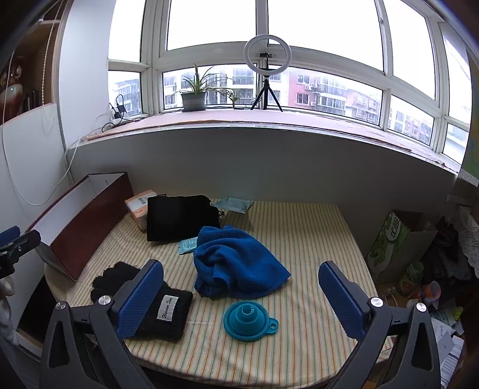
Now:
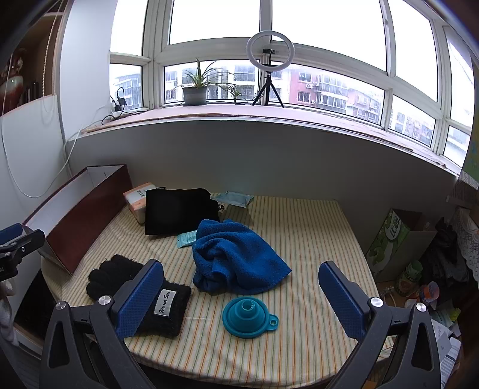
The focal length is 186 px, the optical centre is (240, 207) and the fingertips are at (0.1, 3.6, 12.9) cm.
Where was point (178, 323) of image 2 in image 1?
[181, 328]
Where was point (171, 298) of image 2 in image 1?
[173, 303]
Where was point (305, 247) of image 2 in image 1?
[304, 251]
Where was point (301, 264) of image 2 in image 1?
[300, 268]
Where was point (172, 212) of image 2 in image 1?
[173, 218]
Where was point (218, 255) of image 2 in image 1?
[219, 261]
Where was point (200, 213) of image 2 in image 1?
[201, 220]
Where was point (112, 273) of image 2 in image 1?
[116, 279]
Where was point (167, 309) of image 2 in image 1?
[170, 314]
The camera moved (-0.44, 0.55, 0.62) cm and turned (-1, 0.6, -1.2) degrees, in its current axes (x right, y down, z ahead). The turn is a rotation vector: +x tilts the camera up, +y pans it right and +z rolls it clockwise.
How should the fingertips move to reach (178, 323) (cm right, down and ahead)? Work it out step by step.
Match in image 1: (181, 328)
Lens distortion: too large to triangulate
Depth by eye: about 19.2 cm
Right of the camera: about -7.8 cm
Down from the camera: about 14.7 cm
From the fingertips = (right, down, depth) - fingertips = (-7.8, 14.7, 19.2) - (0.1, 3.6, 12.9) = (-7.9, 11.1, 6.3) cm
Is that point where the fingertips would close? no
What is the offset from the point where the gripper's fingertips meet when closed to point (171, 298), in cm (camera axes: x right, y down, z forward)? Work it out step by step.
Match in image 1: (173, 303)
Lens distortion: too large to triangulate
Depth by eye: about 20.9 cm
Right of the camera: about -9.0 cm
Down from the camera: about 11.8 cm
From the fingertips = (right, down, depth) - fingertips = (-9.0, 11.8, 20.9) - (0.1, 3.6, 12.9) = (-9.1, 8.2, 8.0) cm
Is that point where the fingertips would close? no
